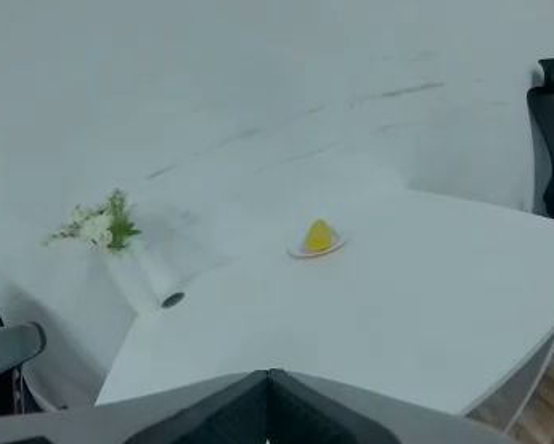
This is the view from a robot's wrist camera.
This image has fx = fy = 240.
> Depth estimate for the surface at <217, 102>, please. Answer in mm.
627 millimetres.
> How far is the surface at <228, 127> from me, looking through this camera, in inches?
About 25.5 inches.
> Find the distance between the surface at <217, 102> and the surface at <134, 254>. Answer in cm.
Approximately 46.0 centimetres.
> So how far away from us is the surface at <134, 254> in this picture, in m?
It's 0.553 metres away.
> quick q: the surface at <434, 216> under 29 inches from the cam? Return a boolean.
true
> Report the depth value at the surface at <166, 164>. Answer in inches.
Depth: 24.9 inches.
